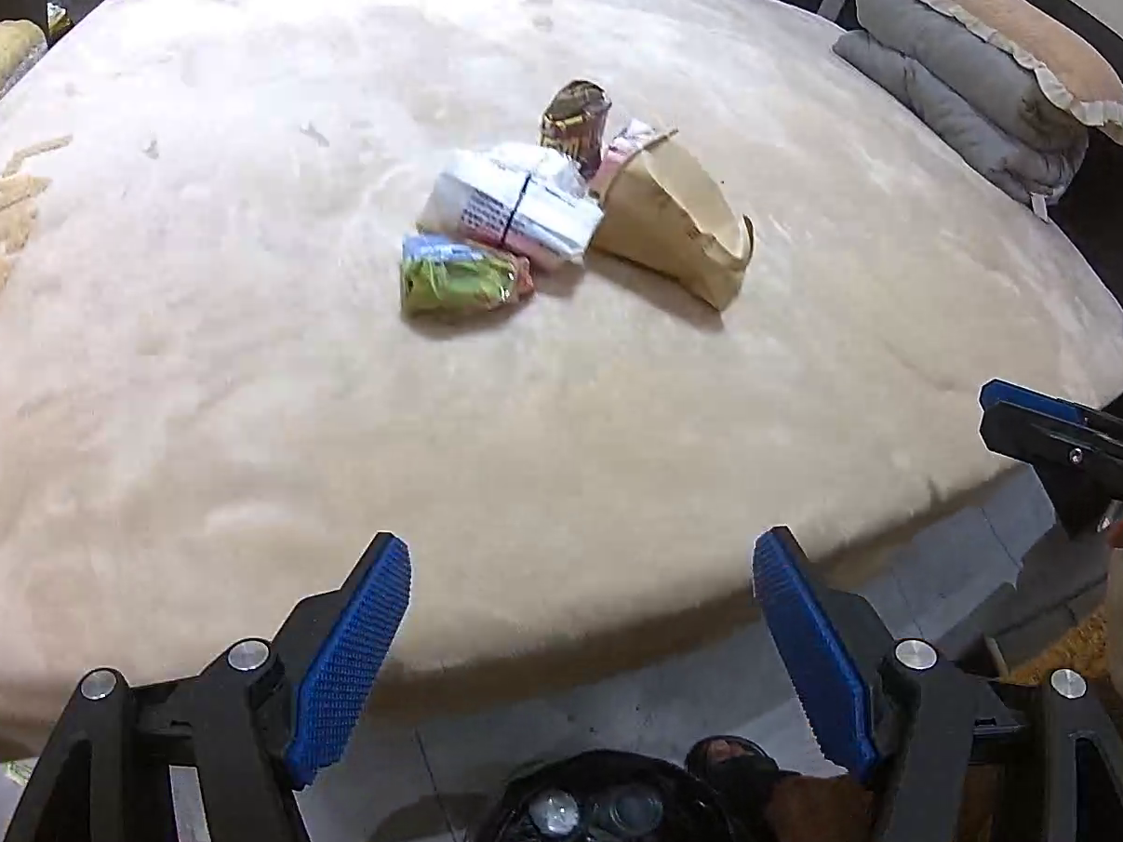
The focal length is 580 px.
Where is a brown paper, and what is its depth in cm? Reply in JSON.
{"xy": [667, 218], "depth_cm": 26.5}
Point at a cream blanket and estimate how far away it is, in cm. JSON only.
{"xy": [155, 348], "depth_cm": 17.6}
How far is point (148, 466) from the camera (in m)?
0.150
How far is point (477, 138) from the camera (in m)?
0.335
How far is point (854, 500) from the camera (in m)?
0.251
